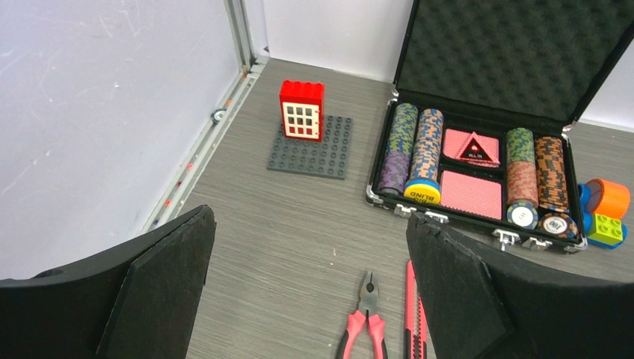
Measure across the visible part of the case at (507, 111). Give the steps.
Real size ≈ 29.6 cm
Edges: (393, 87), (572, 126)
Apparent size = sqrt((572 - 393)^2 + (126 - 87)^2) = 183 px
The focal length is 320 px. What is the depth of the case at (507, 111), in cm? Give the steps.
Depth = focal length * real size / apparent size = 320 * 29.6 / 183 = 51.8 cm
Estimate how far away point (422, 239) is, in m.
0.127
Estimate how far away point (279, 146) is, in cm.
54.8
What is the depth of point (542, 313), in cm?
6.0
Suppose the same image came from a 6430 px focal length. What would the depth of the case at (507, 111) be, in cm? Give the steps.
Depth = focal length * real size / apparent size = 6430 * 29.6 / 183 = 1040.0 cm
